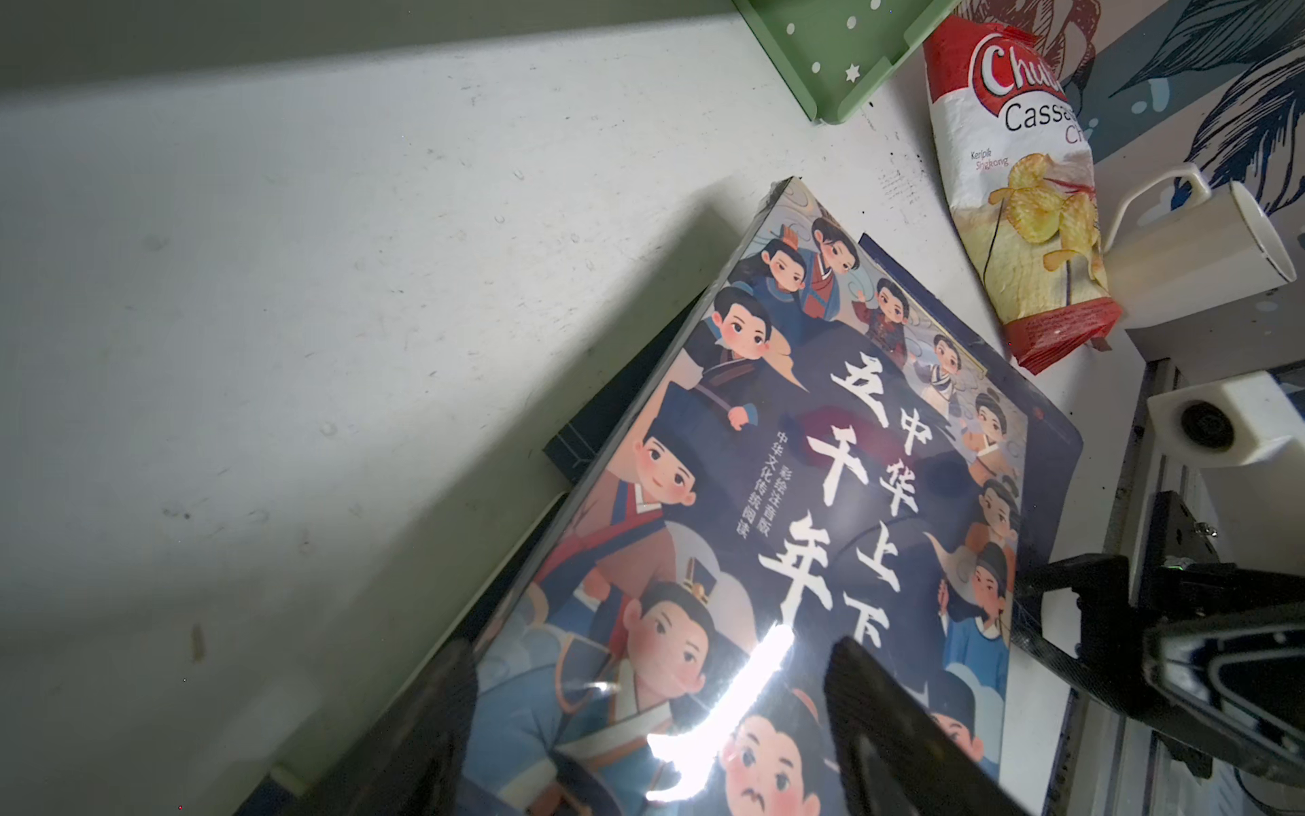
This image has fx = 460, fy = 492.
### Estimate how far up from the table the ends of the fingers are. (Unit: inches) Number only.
2.7

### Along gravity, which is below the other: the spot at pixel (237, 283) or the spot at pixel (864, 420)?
spot at pixel (237, 283)

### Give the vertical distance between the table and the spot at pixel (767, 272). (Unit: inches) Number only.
1.7

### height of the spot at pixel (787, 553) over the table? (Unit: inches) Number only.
1.7

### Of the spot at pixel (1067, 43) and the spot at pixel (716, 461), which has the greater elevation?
spot at pixel (1067, 43)

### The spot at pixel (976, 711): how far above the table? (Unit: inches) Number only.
1.8

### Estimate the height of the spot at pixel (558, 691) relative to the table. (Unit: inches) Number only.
1.7

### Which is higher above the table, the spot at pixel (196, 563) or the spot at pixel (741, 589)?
spot at pixel (741, 589)

